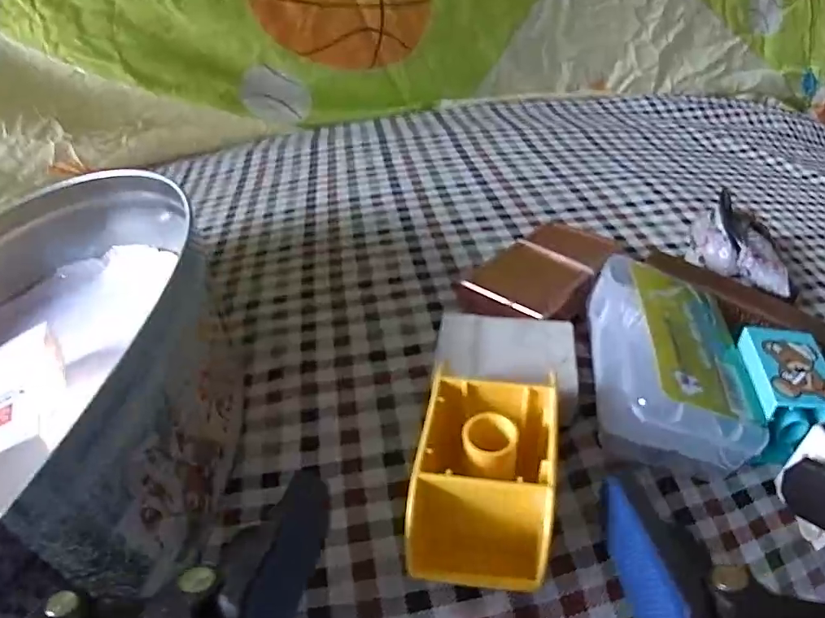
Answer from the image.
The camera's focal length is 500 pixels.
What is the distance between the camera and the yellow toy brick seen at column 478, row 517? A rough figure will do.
11 cm
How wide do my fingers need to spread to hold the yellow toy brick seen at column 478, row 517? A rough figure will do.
3 cm
